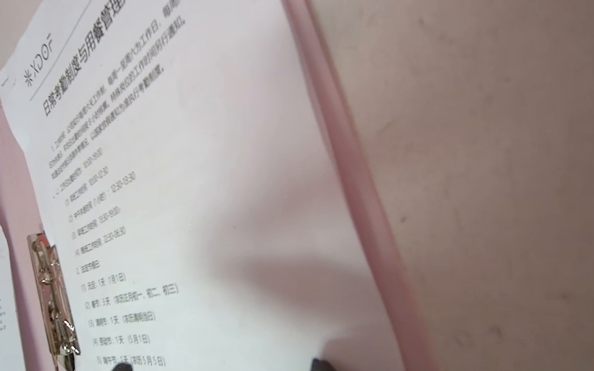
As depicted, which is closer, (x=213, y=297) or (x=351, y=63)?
(x=351, y=63)

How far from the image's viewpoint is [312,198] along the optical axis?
0.095m

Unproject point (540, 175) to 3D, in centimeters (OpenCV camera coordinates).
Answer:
(4.3, -0.2, 7.3)

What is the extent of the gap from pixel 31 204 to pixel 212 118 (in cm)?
18.6

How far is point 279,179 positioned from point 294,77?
2.7 cm

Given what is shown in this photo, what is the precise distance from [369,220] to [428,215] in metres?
0.013

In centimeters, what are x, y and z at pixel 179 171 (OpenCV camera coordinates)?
(-4.4, -0.5, 11.6)

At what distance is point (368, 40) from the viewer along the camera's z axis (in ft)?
0.277

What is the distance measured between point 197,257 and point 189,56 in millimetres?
68

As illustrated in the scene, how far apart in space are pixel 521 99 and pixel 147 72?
0.113m

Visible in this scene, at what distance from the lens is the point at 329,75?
0.292 feet

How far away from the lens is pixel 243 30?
9.8 cm

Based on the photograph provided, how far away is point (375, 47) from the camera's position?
0.084 m

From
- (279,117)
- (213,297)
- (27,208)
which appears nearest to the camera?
(279,117)

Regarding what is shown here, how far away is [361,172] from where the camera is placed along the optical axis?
8.8 centimetres

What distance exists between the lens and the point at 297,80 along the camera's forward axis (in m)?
0.093

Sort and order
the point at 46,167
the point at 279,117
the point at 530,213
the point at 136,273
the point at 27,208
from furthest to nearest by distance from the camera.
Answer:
the point at 27,208 > the point at 46,167 > the point at 136,273 > the point at 279,117 > the point at 530,213

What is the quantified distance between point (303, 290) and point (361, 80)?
0.185 feet

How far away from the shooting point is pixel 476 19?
0.075 m

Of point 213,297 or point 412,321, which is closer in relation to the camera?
point 412,321

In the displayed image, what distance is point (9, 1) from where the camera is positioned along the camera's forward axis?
193mm

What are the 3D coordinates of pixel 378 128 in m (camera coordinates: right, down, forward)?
(0.018, -0.013, 0.086)

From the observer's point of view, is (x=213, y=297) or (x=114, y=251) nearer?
(x=213, y=297)
